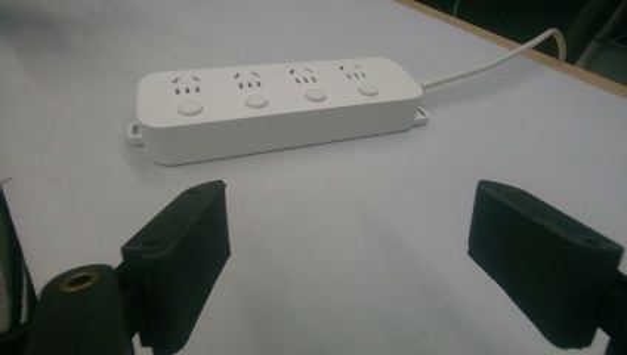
Point [459, 308] sits 16 cm from the camera.
Checking point [25, 53] against point [21, 142], the farther from the camera turns out to be point [25, 53].
The distance of point [441, 77] from point [318, 89] is about 13 cm.
Between point [318, 89] and point [441, 77], the one that comes first in depth is point [318, 89].
The camera is separated from point [231, 105] by 21 cm.
The distance from point [459, 308] to point [21, 142] is 28 cm.
